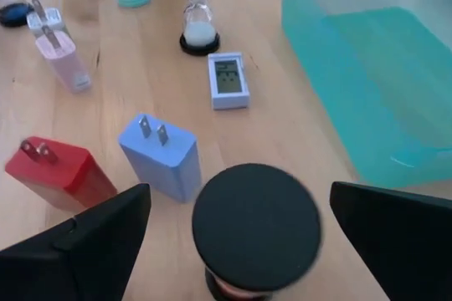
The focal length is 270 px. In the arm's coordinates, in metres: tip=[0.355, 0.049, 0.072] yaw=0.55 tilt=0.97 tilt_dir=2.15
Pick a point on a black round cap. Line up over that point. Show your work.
Black round cap: at (256, 219)
Where the gripper would land: (245, 196)
Offset right in the image ≈ 0.002 m
Offset up in the image ≈ -0.013 m
Image right, in the arm's axes = (cos(yaw), sin(yaw)) = (cos(0.55), sin(0.55)) = (0.853, 0.523)
Image up, in the arm's axes = (-sin(yaw), cos(yaw)) = (-0.523, 0.853)
Move = offset right * image right + offset up * image up = 0.002 * (0.853, 0.523) + (-0.013) * (-0.523, 0.853) = (0.009, -0.010) m
Target = tip + move = (0.355, 0.049) + (0.009, -0.010) = (0.364, 0.039) m
Distance to move = sqrt(0.009^2 + (-0.010)^2) = 0.013 m
Already lined up (within 0.02 m)? 0.013 < 0.02, so yes
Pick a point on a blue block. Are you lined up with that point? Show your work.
Blue block: at (161, 156)
Where the gripper would land: (245, 196)
Offset right in the image ≈ -0.047 m
Offset up in the image ≈ 0.044 m
Image right, in the arm's axes = (cos(yaw), sin(yaw)) = (cos(0.55), sin(0.55)) = (0.853, 0.523)
Image up, in the arm's axes = (-sin(yaw), cos(yaw)) = (-0.523, 0.853)
Move = offset right * image right + offset up * image up = -0.047 * (0.853, 0.523) + 0.044 * (-0.523, 0.853) = (-0.063, 0.013) m
Target = tip + move = (0.355, 0.049) + (-0.063, 0.013) = (0.292, 0.062) m
Distance to move = sqrt((-0.063)^2 + 0.013^2) = 0.064 m
Lined up (within 0.02 m)? 0.064 >= 0.02, so no
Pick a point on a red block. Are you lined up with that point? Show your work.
Red block: at (58, 170)
Where the gripper would land: (245, 196)
Offset right in the image ≈ -0.107 m
Offset up in the image ≈ 0.034 m
Image right, in the arm's axes = (cos(yaw), sin(yaw)) = (cos(0.55), sin(0.55)) = (0.853, 0.523)
Image up, in the arm's axes = (-sin(yaw), cos(yaw)) = (-0.523, 0.853)
Move = offset right * image right + offset up * image up = -0.107 * (0.853, 0.523) + 0.034 * (-0.523, 0.853) = (-0.109, -0.027) m
Target = tip + move = (0.355, 0.049) + (-0.109, -0.027) = (0.246, 0.022) m
Distance to move = sqrt((-0.109)^2 + (-0.027)^2) = 0.112 m
Lined up (within 0.02 m)? 0.112 >= 0.02, so no
